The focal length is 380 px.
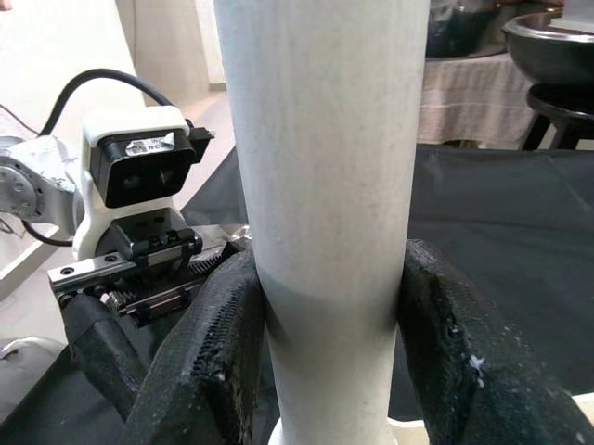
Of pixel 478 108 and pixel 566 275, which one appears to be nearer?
pixel 566 275

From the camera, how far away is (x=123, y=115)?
168 millimetres

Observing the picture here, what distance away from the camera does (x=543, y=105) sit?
67.1 cm

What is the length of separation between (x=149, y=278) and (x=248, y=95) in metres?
0.158

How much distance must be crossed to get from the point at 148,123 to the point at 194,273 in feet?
0.292

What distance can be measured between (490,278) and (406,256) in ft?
0.750

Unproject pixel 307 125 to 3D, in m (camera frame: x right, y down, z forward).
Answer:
(0.001, -0.015, 0.060)

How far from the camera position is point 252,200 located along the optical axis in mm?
71

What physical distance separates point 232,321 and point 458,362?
3.9cm

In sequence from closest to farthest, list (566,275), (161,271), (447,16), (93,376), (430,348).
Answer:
1. (430,348)
2. (93,376)
3. (161,271)
4. (566,275)
5. (447,16)

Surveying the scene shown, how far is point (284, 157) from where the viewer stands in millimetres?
63

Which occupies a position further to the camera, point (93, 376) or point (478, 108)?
point (478, 108)

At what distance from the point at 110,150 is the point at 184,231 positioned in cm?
6.1

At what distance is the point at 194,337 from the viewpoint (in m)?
0.064

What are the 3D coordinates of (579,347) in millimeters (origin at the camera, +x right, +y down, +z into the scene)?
(168, 77, 226)

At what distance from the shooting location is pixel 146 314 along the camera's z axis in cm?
18.9

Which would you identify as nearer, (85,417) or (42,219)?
(85,417)

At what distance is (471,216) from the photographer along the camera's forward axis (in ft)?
1.116

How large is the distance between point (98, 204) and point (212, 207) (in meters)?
0.202

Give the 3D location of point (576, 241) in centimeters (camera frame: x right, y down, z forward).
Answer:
(22.3, 1.8, 30.3)

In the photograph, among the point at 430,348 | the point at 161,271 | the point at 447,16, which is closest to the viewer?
the point at 430,348

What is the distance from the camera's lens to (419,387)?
0.254ft

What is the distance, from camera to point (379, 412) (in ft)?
0.322
